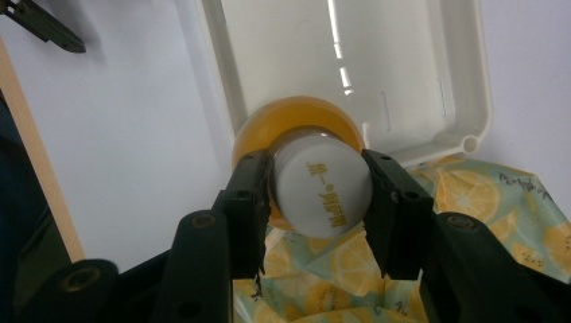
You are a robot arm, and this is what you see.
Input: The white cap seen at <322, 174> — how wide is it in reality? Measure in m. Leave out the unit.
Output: 0.030
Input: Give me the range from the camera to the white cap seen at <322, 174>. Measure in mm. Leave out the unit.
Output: 89
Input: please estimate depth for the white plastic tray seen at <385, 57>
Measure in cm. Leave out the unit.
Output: 25.0
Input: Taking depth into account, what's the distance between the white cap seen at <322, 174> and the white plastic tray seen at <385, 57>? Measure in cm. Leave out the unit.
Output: 20.1
